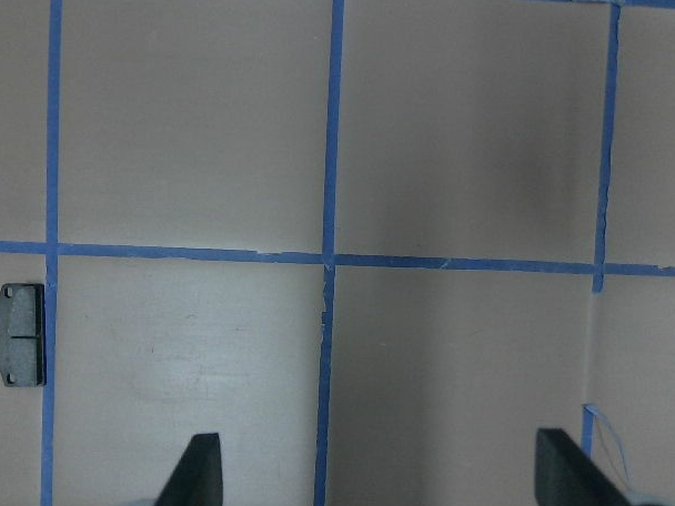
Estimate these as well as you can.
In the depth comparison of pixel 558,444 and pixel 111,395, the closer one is pixel 558,444.
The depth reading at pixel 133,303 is forty-five centimetres.
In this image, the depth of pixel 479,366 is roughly forty-six centimetres.
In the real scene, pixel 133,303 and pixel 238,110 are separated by nineteen centimetres, point to point.
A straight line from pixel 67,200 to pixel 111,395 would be seventeen centimetres long.
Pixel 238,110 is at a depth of forty-four centimetres.
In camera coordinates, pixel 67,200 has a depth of forty-four centimetres.
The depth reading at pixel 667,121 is forty-six centimetres.
